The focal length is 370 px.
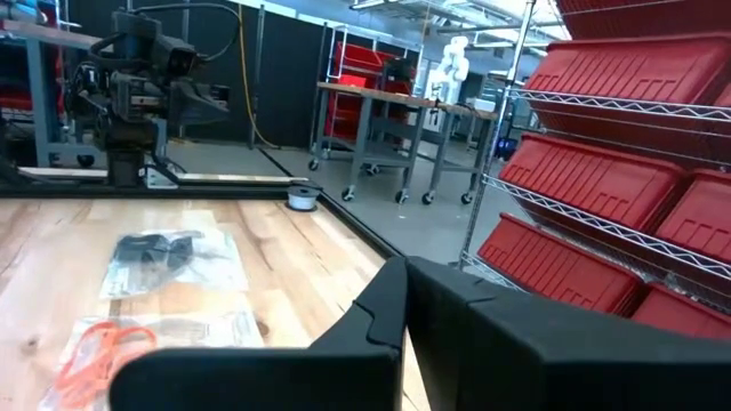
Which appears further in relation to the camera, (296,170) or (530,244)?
(296,170)

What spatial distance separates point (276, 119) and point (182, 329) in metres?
3.890

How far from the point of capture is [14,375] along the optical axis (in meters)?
0.270

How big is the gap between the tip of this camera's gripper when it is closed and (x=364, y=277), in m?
0.408

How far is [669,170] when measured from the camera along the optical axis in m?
1.010

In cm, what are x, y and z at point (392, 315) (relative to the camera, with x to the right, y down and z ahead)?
(0.5, 2.0, 6.8)

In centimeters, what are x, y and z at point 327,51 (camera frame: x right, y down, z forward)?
(-43.5, -168.0, 398.1)

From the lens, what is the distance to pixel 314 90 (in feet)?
13.320

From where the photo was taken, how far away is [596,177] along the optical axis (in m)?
1.156

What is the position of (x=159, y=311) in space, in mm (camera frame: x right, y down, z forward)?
(-208, 104, 366)

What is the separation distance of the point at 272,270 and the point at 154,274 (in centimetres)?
13.6

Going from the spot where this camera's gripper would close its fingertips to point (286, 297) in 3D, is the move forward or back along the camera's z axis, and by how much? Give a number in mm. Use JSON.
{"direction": "forward", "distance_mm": 322}

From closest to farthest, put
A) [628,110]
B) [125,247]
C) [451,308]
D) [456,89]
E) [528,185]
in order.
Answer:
[451,308] → [125,247] → [628,110] → [528,185] → [456,89]

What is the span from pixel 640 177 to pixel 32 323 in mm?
1326

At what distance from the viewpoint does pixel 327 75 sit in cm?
396.5

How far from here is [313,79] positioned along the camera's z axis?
4.017 metres

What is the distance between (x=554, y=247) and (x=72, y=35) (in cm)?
230.2

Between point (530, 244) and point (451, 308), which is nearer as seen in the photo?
point (451, 308)

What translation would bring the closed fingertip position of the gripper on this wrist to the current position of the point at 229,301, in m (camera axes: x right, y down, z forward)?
(-0.161, 0.085, 0.292)

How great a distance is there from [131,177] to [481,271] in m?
1.313

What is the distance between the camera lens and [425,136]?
3.673m

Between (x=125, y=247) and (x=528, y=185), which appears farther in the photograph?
(x=528, y=185)

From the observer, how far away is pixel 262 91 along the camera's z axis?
3853mm

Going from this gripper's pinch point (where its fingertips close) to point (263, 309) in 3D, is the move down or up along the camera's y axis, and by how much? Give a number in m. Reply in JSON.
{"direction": "down", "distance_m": 0.093}

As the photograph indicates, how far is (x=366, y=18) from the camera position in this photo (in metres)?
4.225

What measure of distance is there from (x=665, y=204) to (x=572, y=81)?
0.469m

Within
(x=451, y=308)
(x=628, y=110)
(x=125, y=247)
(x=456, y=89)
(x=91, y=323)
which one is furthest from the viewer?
(x=456, y=89)
